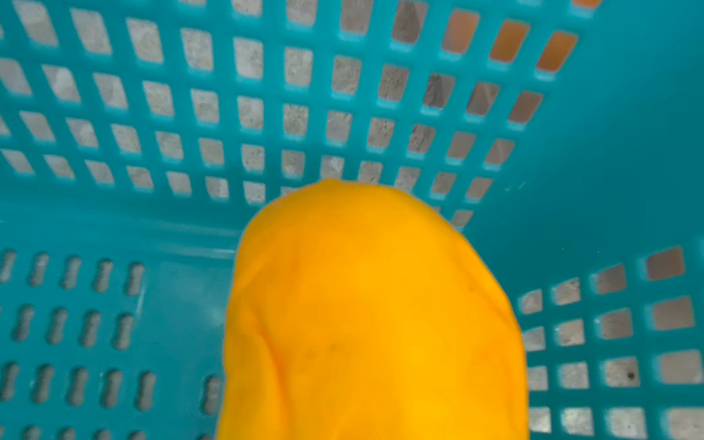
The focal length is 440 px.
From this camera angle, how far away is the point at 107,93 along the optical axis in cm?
11.5

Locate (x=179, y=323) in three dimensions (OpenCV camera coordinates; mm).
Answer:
(-52, 30, 134)

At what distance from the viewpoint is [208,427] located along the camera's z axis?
124 millimetres

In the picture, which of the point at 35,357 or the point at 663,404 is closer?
the point at 663,404

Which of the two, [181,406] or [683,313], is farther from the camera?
[181,406]

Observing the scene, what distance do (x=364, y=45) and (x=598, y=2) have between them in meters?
0.045

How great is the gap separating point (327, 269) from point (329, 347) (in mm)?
13

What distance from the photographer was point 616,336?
0.105m

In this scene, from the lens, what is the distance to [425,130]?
0.118 meters

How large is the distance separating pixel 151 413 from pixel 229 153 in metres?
0.073

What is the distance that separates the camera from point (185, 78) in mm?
105

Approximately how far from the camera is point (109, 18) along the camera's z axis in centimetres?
9.6

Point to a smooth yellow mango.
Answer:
(368,408)

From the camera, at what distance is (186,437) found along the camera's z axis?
0.123 meters

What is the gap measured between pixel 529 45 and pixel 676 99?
31 millimetres

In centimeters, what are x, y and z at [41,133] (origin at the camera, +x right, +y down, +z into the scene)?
(-8.4, -2.1, 12.4)

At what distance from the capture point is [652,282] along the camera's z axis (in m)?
0.095

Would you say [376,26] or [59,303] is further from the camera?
[59,303]
